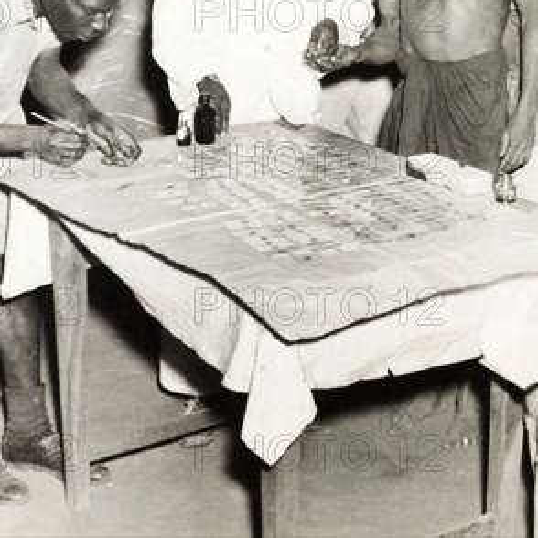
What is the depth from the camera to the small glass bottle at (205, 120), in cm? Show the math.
Opposite edges: (205, 94), (205, 145)
True size across the view ≈ 16.5 cm
Size in the image = 145 - 94 = 51 px
Focal length ≈ 1340 px
Distance from the camera = focal length * true size / size in the image = 1340 * 16.5 / 51 = 433.5 cm
